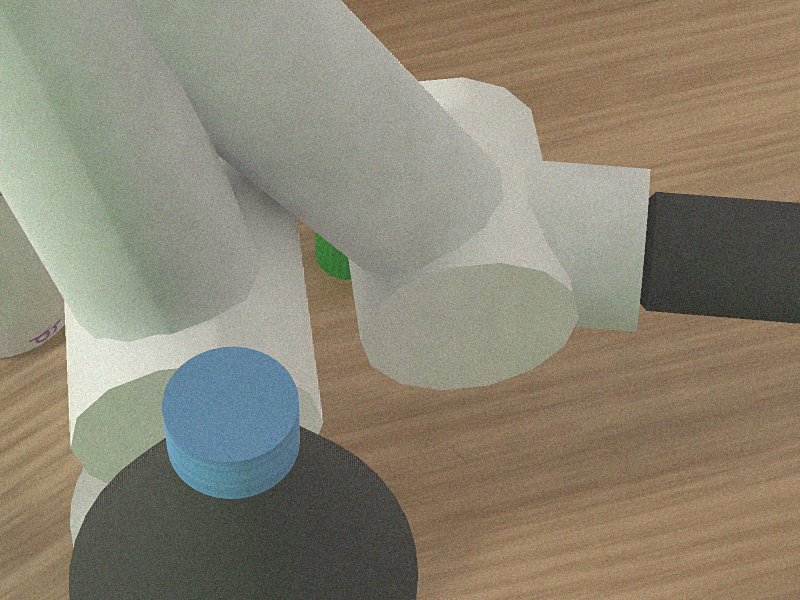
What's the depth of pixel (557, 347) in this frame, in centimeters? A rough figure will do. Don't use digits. seventy-one centimetres
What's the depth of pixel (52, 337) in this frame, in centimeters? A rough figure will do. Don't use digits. eighty centimetres
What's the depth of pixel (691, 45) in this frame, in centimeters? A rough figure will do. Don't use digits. ninety-two centimetres
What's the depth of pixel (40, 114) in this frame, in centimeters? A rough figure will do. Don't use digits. forty-nine centimetres
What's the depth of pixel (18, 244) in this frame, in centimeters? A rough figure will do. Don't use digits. seventy-four centimetres
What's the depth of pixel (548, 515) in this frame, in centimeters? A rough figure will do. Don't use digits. seventy-seven centimetres
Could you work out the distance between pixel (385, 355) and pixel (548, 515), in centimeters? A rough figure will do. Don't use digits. twelve centimetres
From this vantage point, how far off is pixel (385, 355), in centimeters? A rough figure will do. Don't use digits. seventy centimetres
